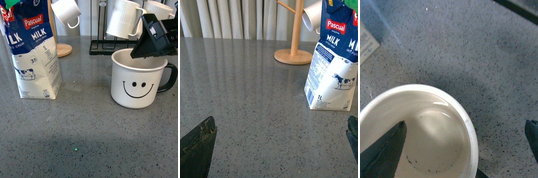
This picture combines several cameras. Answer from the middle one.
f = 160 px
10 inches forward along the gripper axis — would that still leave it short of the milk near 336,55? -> No
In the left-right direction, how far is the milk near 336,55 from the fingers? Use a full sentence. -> The left/right displacement of the milk near 336,55 relative to the tool tip is 0.101 meters right.
